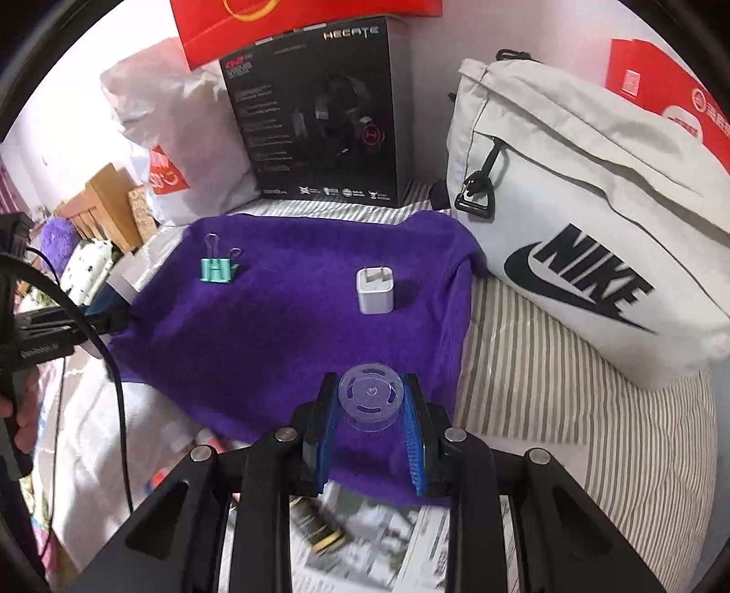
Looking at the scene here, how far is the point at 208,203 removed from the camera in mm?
343

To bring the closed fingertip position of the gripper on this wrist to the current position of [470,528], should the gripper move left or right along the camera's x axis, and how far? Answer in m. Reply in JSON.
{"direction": "right", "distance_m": 0.019}

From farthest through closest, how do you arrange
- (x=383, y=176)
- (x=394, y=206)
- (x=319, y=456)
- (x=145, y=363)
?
(x=394, y=206) > (x=383, y=176) > (x=145, y=363) > (x=319, y=456)

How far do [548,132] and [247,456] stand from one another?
9.81 inches

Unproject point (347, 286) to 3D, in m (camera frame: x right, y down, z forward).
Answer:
(-0.022, -0.023, 0.257)

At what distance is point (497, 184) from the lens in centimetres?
18.4

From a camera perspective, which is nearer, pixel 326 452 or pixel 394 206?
pixel 326 452

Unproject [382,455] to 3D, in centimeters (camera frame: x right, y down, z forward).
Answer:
(0.7, 9.5, 16.8)

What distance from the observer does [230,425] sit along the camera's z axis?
0.15 metres

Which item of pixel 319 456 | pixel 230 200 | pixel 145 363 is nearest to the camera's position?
pixel 319 456

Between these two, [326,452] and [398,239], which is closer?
[326,452]

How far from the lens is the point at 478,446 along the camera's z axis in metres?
0.07

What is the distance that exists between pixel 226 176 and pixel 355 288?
267mm

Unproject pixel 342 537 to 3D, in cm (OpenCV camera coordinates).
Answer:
(-1.9, 14.5, 13.6)

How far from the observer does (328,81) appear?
0.21 meters

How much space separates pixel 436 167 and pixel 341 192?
14.0 centimetres

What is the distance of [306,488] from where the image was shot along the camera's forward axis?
6.1cm

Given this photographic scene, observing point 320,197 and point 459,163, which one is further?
point 320,197

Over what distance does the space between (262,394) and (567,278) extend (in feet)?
0.83

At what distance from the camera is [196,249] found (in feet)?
0.98

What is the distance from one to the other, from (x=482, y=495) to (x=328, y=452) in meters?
0.04

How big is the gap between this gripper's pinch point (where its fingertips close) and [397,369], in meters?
0.08

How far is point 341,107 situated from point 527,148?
19.3 centimetres

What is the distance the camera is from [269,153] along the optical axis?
310 millimetres

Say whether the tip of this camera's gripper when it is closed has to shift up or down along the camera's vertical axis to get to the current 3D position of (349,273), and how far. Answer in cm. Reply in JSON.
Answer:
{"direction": "up", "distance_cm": 7.2}

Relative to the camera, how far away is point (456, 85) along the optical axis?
0.772 ft

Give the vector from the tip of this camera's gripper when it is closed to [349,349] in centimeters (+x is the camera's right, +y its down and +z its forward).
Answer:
(-1.8, -0.7, 8.9)
